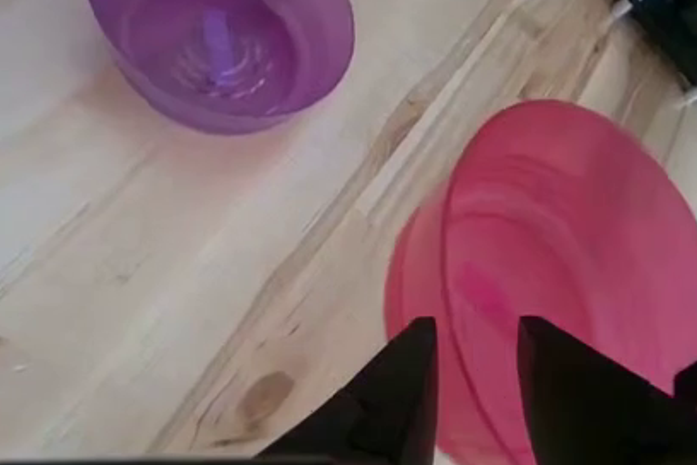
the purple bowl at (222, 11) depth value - 29.9 cm
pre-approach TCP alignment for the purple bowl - left 12.4 cm, up 6.8 cm
